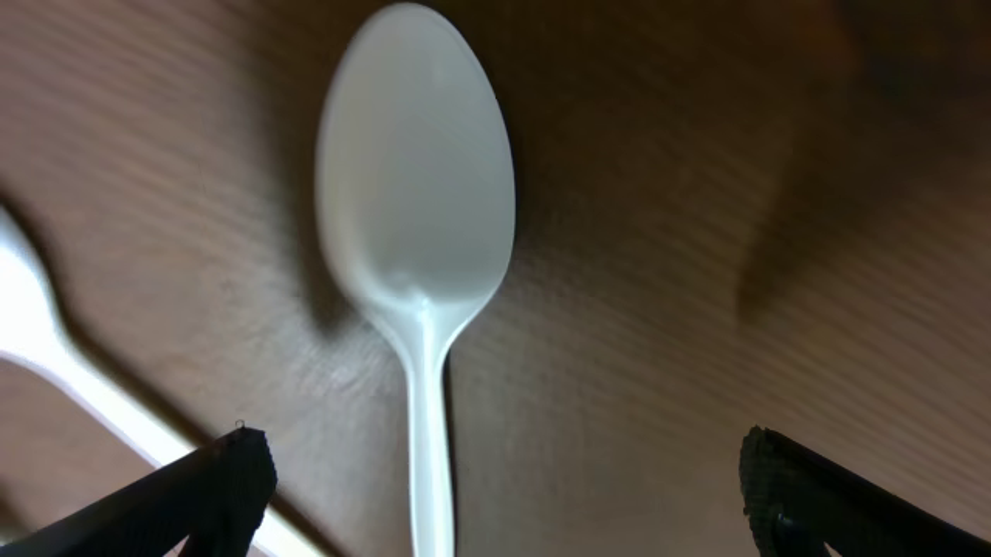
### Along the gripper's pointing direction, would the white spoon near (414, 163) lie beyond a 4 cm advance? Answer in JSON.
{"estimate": false}

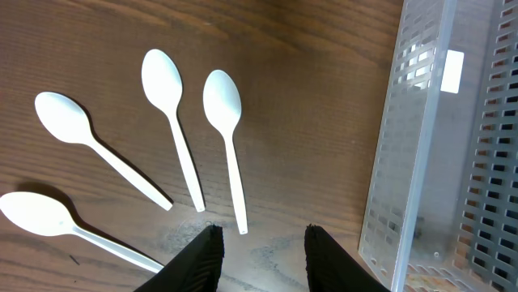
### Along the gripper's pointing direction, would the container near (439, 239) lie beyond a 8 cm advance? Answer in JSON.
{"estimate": true}

